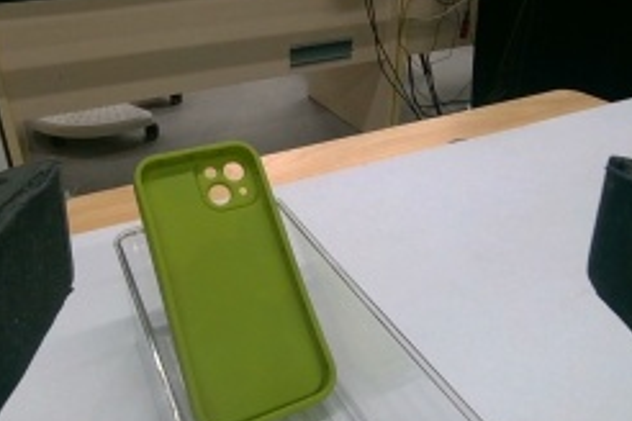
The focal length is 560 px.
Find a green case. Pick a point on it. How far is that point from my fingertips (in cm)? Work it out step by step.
Where the fingertips would meet: pixel (316, 182), depth ≈ 11.4 cm
Green case: pixel (258, 368), depth ≈ 28.6 cm
Ahead = object depth − fingertip depth = 28.6 − 11.4 = 17.2 cm
Right of the fingertips ≈ -1.5 cm
Down from the fingertips ≈ 10.7 cm
Straight-line distance = √(ahead² + right² + down²) = √(17.2² + (-1.5)² + 10.7²) = 20.3 cm
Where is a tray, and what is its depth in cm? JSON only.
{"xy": [394, 409], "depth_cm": 29.0}
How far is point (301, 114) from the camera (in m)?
2.17
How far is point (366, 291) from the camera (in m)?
0.37
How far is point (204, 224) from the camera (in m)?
0.32
